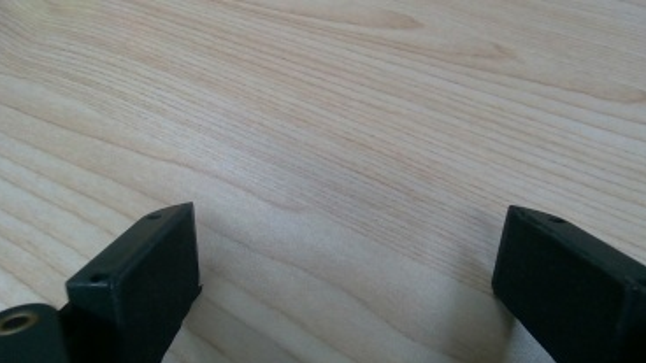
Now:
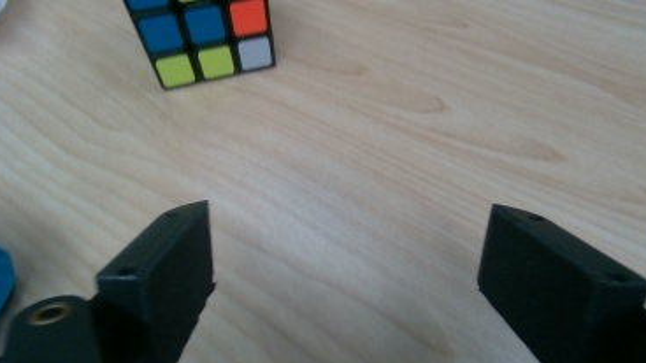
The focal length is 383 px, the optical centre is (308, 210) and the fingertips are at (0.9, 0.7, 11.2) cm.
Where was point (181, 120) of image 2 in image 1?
[17, 25]
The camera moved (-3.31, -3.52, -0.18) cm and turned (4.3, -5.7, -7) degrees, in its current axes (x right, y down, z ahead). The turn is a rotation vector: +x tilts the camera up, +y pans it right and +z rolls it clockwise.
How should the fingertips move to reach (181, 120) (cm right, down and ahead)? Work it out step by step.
Match in image 1: (17, 25)
Lens distortion: small
With the camera's turn undone = (17, 25) rotated by (-4.3, 5.7, 7) degrees = (101, 41)
Parallax in x = 101 - 181 = -80 px
Pixels from centre = 101 - 308 = -207 px
Depth = (focal length · move right - pixels from centre · move ahead) / parallax = (383 · (-3.31) - (-207) · (-0.18)) / (-80) = (-1267.73 - 37.26) / (-80) = -1304.99 / (-80) = 16.3 cm
Right of the camera = (x - centre x) · depth / focal length = (181 - 308) · 16.3 / 383 = -5.4 cm
Down from the camera = (y - centre y) · depth / focal length = (120 - 210) · 16.3 / 383 = -3.8 cm
From the fingertips = (right, down, depth) - fingertips = (-5.4, -3.8, 16.3) - (0.9, 0.7, 11.2) = (-6.3, -4.5, 5.1) cm
Would the fingertips close on that exact spot? no
